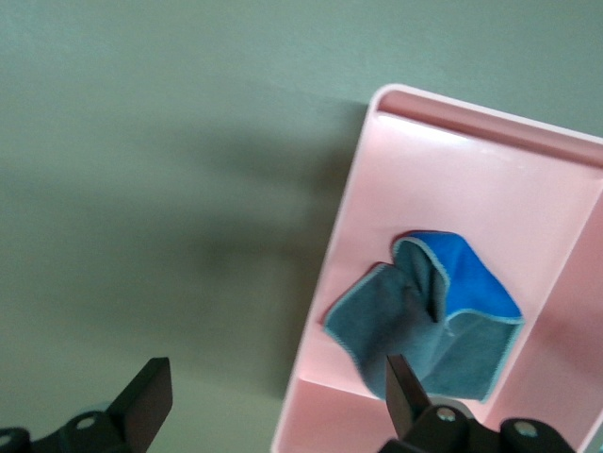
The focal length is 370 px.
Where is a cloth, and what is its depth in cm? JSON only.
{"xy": [424, 316], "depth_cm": 31.7}
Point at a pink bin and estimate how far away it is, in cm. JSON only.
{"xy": [528, 180], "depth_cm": 33.3}
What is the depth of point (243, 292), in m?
0.388
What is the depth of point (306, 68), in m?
0.321
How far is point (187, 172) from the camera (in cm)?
35.6
